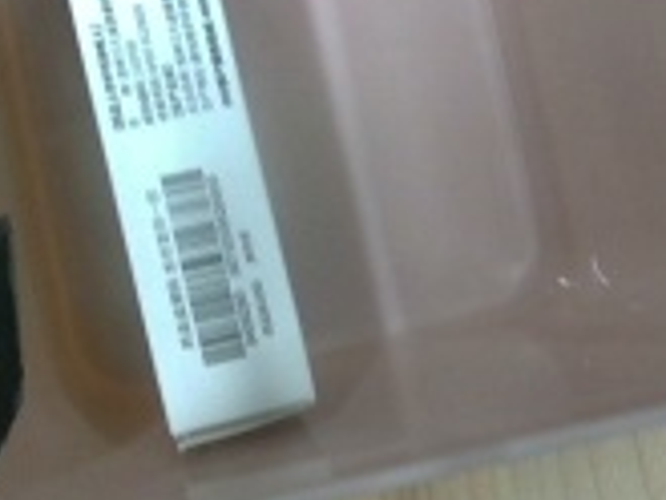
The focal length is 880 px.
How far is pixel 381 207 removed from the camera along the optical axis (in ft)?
0.867

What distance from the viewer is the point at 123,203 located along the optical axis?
0.533 feet

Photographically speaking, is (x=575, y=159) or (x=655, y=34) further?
(x=575, y=159)

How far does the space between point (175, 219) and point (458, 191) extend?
12.4 centimetres

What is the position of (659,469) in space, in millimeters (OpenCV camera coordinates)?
(100, 68, 277)

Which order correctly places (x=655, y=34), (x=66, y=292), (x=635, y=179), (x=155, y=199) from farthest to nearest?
(x=66, y=292), (x=635, y=179), (x=655, y=34), (x=155, y=199)

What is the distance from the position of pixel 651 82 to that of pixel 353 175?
0.093 m

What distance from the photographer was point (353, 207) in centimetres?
26.3

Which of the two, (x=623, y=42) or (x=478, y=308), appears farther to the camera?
(x=478, y=308)

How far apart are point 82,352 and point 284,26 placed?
0.370 ft

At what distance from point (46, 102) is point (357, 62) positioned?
92 mm

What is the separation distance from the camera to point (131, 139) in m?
0.163

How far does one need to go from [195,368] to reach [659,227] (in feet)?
0.388

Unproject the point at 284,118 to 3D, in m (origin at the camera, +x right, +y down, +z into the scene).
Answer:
(-0.015, -0.039, 0.260)

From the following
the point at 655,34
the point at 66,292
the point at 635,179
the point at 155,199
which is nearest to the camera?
the point at 155,199

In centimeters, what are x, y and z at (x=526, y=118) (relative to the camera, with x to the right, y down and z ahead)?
(5.8, -3.9, 26.6)

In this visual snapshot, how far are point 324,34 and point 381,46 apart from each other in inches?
0.69

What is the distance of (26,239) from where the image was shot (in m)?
0.241

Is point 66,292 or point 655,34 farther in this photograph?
point 66,292

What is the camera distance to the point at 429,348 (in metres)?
0.247

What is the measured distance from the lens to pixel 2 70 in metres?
0.244

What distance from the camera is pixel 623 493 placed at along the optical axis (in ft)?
0.904

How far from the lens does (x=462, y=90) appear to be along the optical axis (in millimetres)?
268
